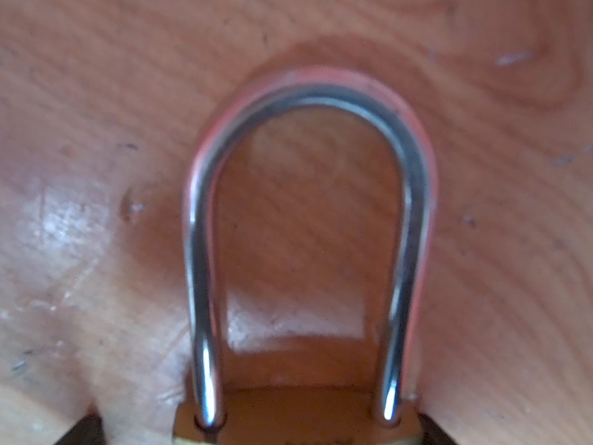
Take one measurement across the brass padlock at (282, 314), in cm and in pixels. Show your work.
Physical size ≈ 5.0 cm
Endpoints: (189, 310), (414, 321)
Size in pixels = √((414 - 189)² + (321 - 310)²) = 225 px
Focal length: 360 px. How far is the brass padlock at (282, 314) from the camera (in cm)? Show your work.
Depth = focal length · physical size / size in pixels = 360 · 5.0 / 225 = 8.0 cm
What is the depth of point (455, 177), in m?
0.072
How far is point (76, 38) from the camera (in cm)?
6.1
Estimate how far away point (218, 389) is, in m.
0.082
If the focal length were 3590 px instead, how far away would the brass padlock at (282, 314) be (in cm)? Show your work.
Depth = focal length · physical size / size in pixels = 3590 · 5.0 / 225 = 79.8 cm
